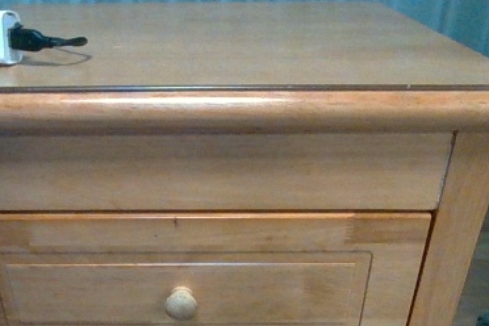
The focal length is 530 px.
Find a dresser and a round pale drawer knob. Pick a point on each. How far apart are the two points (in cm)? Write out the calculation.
Dresser: pixel (222, 201), depth ≈ 37.9 cm
Round pale drawer knob: pixel (182, 305), depth ≈ 40.5 cm
Gap in the image plane ≈ 8.5 cm
Depth gap = 40.5 - 37.9 = 2.6 cm
Straight-line distance = sqrt(gap in the image plane^2 + depth gap^2) = sqrt(8.5^2 + 2.6^2) = 8.9 cm
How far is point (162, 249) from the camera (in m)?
0.398
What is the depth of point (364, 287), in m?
0.415
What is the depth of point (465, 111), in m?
0.335
